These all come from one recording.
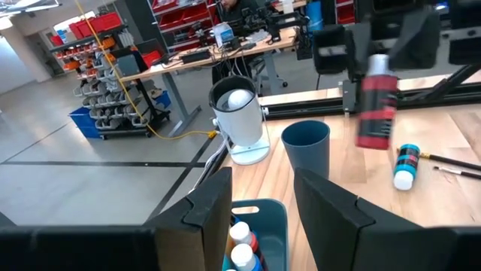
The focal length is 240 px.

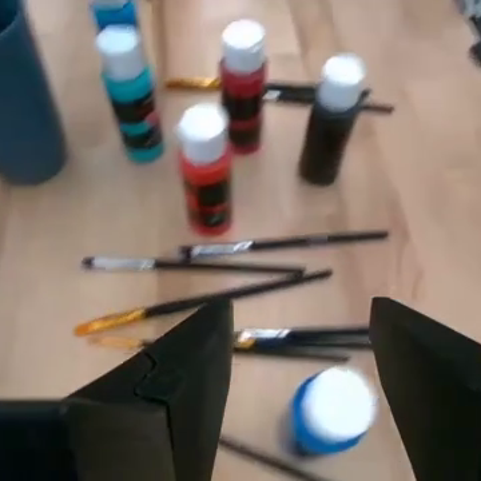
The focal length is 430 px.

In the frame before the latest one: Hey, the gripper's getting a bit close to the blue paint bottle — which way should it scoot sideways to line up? right
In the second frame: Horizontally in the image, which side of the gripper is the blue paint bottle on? left
